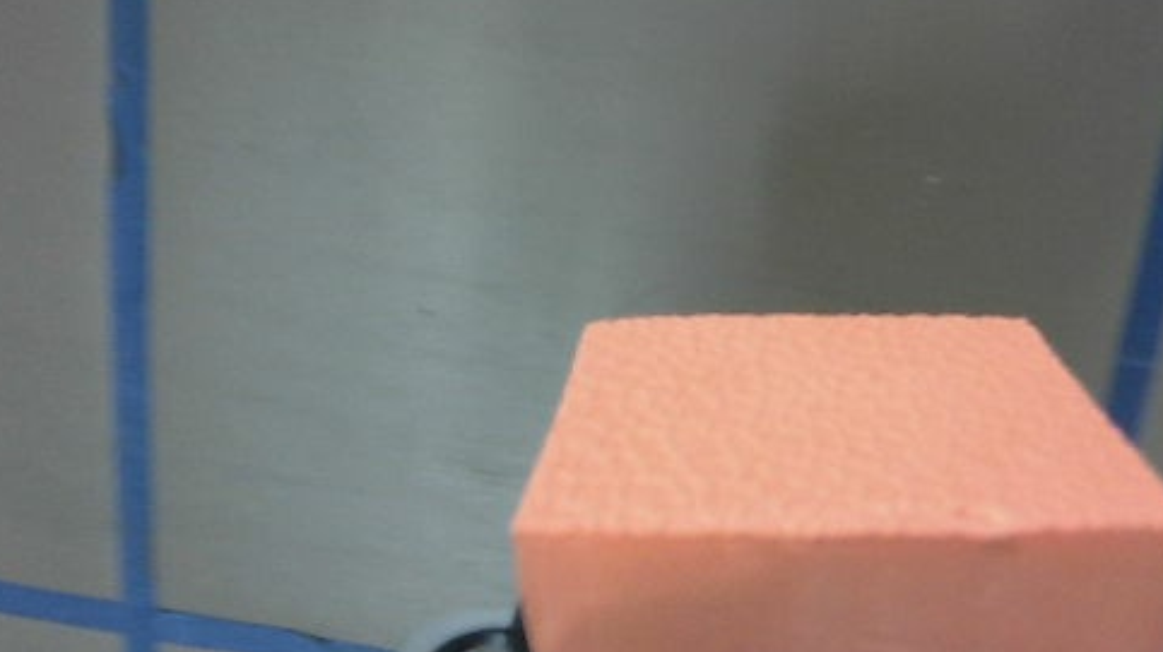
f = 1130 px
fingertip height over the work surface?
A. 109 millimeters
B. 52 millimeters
A. 109 millimeters

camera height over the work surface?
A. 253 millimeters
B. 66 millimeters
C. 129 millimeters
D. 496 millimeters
A. 253 millimeters

